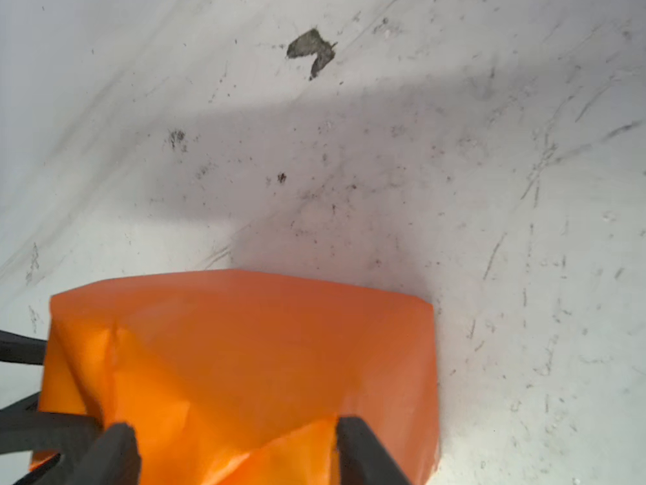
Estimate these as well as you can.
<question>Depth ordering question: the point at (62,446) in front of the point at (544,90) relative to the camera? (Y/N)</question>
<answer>Y.</answer>
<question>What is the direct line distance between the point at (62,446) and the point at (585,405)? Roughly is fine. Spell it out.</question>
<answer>Two hundred nine millimetres.</answer>
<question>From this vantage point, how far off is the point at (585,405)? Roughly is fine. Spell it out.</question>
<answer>Two hundred thirteen millimetres.</answer>
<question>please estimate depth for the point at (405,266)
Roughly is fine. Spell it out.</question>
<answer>Two hundred forty-one millimetres.</answer>
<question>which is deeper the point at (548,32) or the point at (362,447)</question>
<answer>The point at (548,32).</answer>
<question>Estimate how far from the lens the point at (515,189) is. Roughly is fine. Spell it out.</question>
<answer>Two hundred seventeen millimetres.</answer>
